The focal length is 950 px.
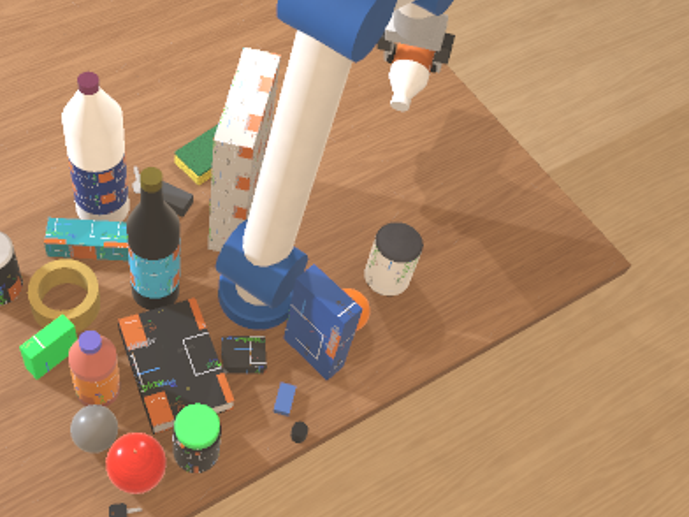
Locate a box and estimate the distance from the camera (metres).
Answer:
(243, 354), 1.424 metres

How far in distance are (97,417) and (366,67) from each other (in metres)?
0.865

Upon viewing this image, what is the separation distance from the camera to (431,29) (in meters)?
1.400

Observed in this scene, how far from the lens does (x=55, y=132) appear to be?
161.9cm

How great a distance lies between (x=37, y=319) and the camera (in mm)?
1406

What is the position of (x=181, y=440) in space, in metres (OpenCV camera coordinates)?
(-0.216, 0.243, 1.253)

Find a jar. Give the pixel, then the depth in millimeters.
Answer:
(197, 438), 1256 millimeters

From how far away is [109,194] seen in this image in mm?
1458

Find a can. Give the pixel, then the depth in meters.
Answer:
(392, 259), 1.452 meters

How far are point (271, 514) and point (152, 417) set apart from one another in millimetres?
835

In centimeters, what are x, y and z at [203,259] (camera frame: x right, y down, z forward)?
(-23.0, 0.2, 152.7)

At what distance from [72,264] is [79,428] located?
274 millimetres

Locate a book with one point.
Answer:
(174, 363)

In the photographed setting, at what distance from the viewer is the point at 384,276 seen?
149.5cm

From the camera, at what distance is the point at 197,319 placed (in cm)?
143.5

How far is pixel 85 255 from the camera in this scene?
4.881ft

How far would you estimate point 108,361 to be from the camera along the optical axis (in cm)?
128.2
